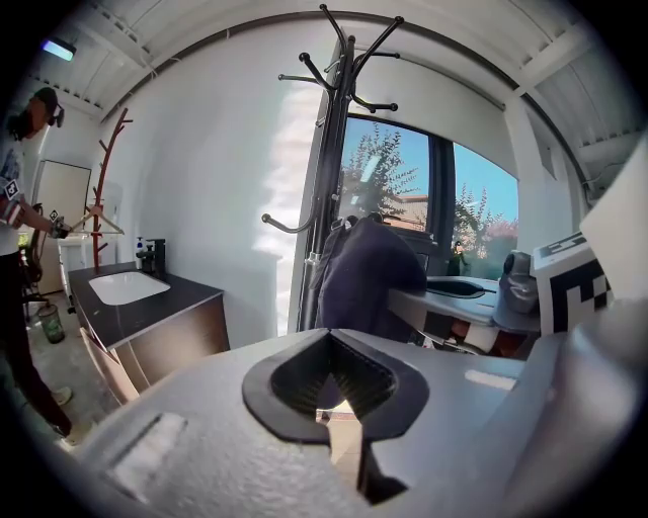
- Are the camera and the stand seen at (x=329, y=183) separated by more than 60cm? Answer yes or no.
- no
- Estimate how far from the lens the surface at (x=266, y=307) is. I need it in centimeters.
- Roughly 57cm.
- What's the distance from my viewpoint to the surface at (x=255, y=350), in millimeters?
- Around 72mm.
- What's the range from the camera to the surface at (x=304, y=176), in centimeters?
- 51cm from the camera.
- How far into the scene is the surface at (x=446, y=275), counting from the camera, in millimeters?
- About 751mm.
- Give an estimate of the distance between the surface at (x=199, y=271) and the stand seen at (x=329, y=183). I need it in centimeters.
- My estimate is 66cm.
